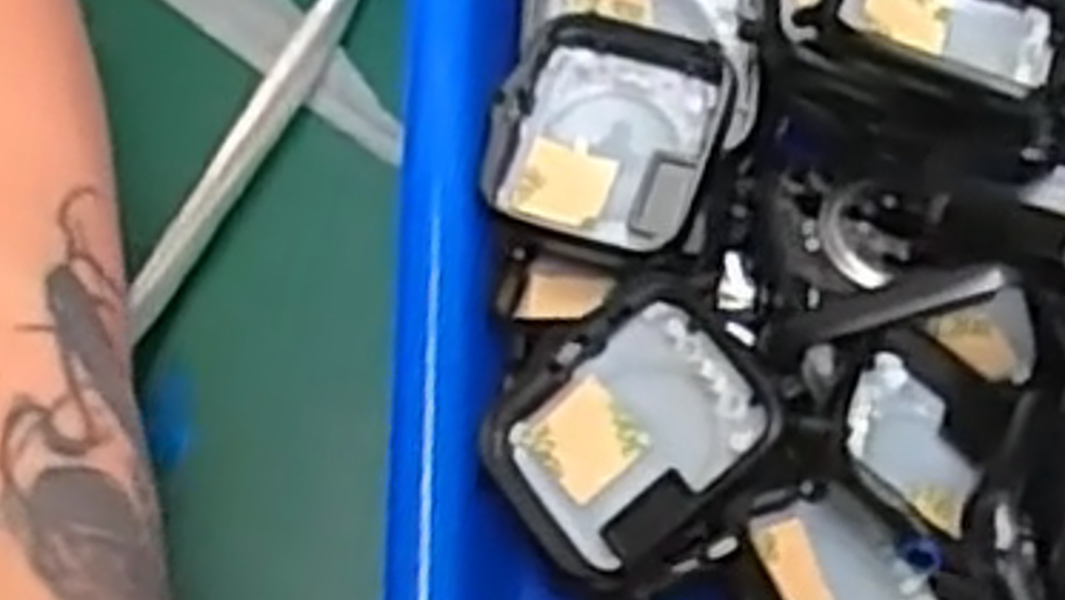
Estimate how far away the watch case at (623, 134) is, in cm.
31.5
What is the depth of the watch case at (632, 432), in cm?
28.6
